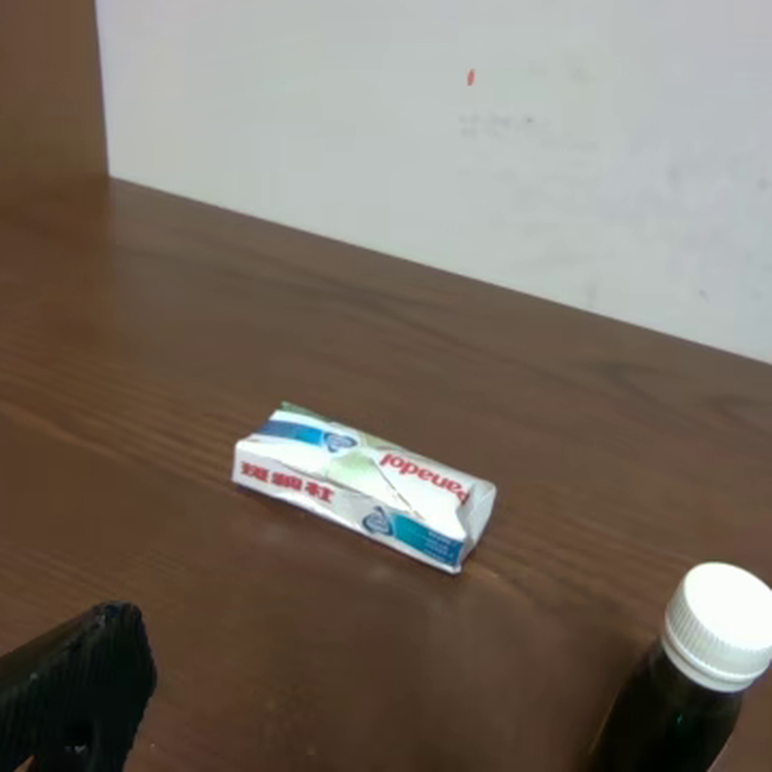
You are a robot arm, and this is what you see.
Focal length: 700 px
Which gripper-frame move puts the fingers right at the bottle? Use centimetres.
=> right by 5.9 cm, then down by 9.1 cm, then forward by 6.2 cm
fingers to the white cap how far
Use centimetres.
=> 11.5 cm
